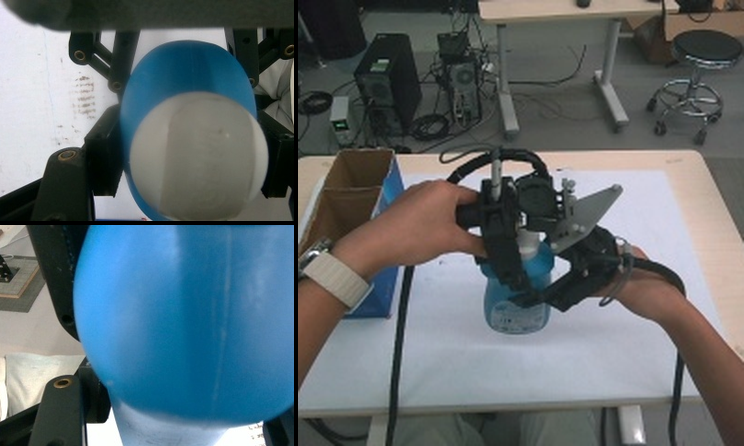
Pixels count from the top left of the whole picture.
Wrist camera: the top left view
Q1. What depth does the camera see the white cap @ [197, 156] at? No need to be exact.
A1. 6 cm

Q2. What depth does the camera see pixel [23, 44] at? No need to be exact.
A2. 35 cm

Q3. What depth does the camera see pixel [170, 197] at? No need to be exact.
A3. 6 cm

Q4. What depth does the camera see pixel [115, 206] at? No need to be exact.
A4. 37 cm

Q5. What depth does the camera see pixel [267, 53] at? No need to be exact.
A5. 10 cm

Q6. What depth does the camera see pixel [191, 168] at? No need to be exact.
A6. 6 cm

